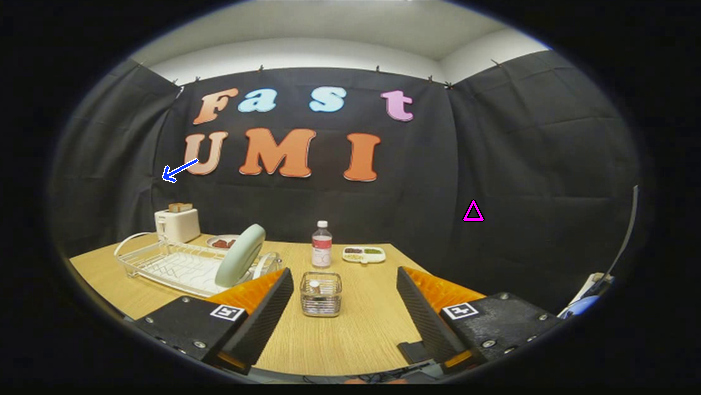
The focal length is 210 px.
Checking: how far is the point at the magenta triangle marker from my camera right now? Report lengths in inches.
approximately 34.5 inches
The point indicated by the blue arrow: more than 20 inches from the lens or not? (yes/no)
yes
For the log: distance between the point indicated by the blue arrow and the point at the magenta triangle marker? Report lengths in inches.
approximately 63.7 inches
